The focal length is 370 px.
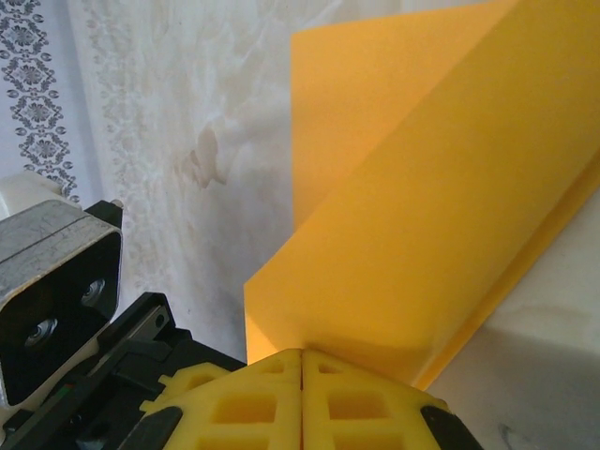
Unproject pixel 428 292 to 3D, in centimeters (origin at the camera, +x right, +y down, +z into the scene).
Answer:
(2.4, 1.2, 6.8)

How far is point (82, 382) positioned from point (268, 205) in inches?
3.54

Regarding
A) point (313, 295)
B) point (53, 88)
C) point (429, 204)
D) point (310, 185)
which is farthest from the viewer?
point (53, 88)

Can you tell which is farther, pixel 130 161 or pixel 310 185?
pixel 130 161

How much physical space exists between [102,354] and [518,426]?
142 millimetres

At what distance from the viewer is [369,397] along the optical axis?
70mm

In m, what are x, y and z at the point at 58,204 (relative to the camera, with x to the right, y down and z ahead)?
(-0.070, -0.007, 0.107)

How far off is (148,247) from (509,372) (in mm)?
337

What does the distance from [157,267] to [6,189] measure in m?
0.23

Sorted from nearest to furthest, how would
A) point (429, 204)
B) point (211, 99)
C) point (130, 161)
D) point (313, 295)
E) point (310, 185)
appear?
point (429, 204) → point (313, 295) → point (310, 185) → point (211, 99) → point (130, 161)

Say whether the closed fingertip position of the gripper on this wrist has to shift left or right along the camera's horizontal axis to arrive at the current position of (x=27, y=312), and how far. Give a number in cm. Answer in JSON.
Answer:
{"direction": "left", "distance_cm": 6.7}

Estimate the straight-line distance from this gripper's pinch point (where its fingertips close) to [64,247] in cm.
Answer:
7.0

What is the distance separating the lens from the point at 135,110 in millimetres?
291

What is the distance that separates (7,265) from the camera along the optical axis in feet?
0.28

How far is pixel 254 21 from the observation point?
118mm

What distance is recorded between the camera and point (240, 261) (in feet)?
0.54

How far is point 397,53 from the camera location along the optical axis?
0.07 m

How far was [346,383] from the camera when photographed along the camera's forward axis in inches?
2.84

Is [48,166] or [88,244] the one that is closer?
[88,244]

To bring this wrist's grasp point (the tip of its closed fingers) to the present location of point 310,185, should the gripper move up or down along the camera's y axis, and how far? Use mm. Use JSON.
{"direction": "up", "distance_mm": 48}

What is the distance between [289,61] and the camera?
106mm

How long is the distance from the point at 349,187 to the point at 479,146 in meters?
0.03

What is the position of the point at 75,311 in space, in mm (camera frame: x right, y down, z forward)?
(-66, 24, 108)

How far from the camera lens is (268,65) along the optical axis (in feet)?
0.38

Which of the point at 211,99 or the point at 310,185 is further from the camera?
the point at 211,99

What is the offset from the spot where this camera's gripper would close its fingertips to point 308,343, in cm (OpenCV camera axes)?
(0.2, -0.7, -0.3)

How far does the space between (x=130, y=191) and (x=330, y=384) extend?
0.36 meters
